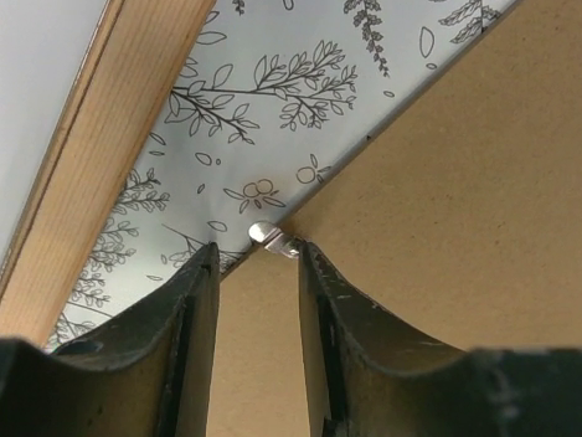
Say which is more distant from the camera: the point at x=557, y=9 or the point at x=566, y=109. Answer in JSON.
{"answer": "point at x=566, y=109"}
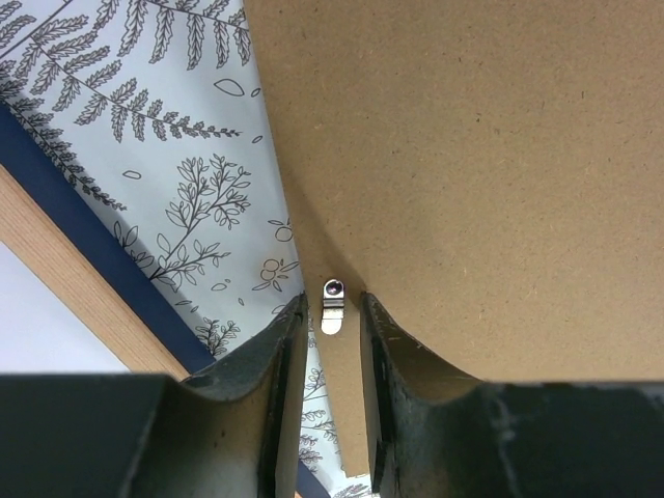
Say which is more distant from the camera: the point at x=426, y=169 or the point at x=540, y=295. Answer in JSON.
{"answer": "point at x=540, y=295"}
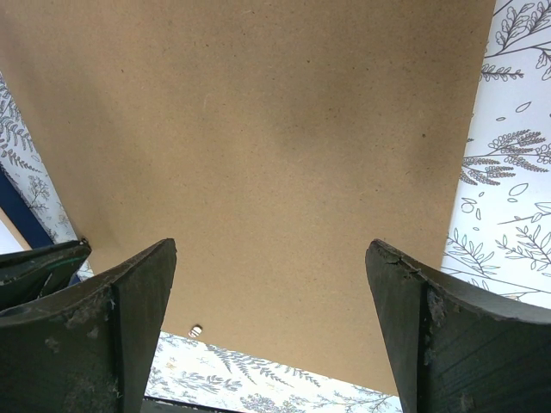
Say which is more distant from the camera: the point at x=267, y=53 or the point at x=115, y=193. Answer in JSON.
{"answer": "point at x=115, y=193"}
